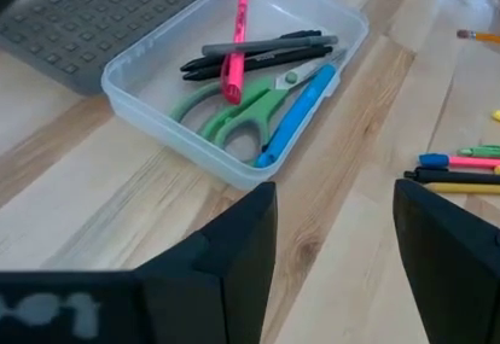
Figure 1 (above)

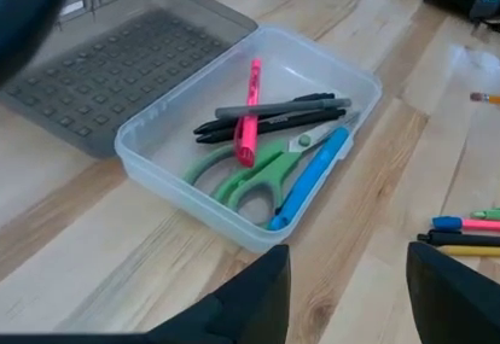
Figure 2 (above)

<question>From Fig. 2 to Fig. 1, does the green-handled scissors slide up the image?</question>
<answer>Yes</answer>
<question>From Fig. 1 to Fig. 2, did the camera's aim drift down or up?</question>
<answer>Up</answer>
